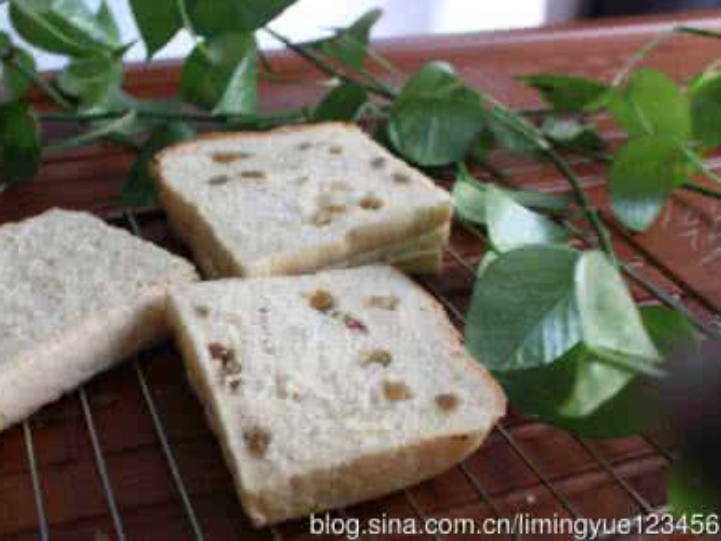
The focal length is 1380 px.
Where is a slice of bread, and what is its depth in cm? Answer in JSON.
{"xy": [331, 385], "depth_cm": 47.3}
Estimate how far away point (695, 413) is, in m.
0.356
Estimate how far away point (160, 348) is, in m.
0.521
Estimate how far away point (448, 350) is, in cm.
49.3
